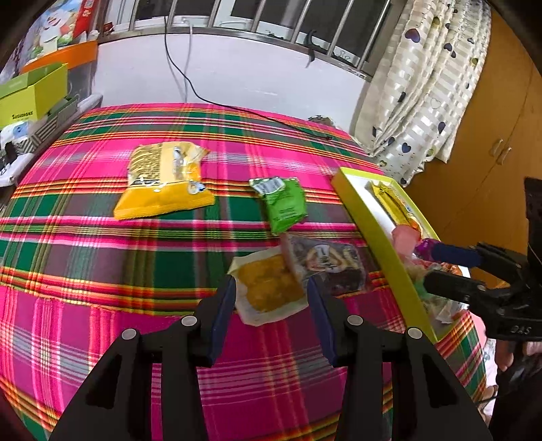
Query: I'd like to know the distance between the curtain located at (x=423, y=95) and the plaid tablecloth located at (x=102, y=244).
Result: 101 centimetres
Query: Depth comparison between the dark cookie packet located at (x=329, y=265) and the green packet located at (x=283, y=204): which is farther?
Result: the green packet
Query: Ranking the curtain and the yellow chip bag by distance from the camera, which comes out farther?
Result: the curtain
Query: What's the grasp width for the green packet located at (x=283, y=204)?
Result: 5 centimetres
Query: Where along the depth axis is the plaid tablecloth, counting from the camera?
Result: 15 centimetres
